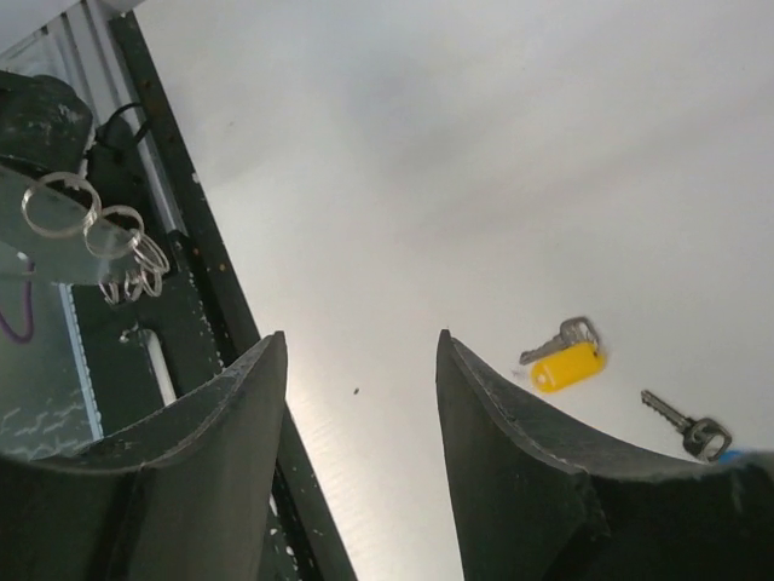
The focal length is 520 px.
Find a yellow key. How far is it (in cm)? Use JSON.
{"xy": [572, 363], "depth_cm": 34.3}
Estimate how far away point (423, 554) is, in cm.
33.7
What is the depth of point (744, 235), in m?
0.342
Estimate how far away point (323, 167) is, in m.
0.451
